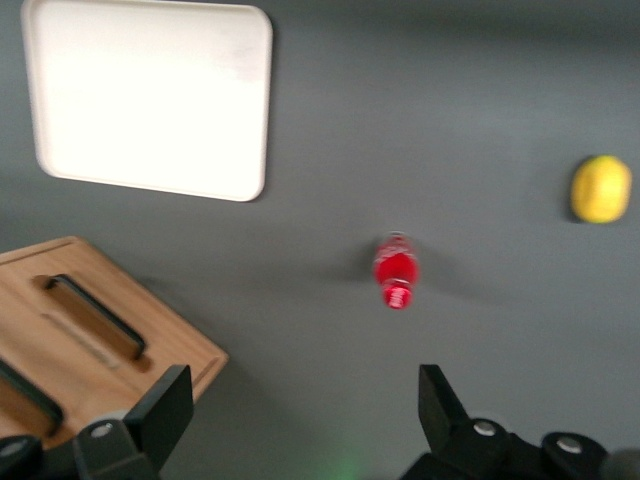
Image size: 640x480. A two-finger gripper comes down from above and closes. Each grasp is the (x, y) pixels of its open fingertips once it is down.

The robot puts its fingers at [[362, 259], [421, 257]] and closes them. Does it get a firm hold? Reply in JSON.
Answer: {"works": false, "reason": "misses"}

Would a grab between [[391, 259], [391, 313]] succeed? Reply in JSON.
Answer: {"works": true}

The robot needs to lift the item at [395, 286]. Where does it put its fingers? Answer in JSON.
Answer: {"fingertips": [[366, 285], [425, 284]]}

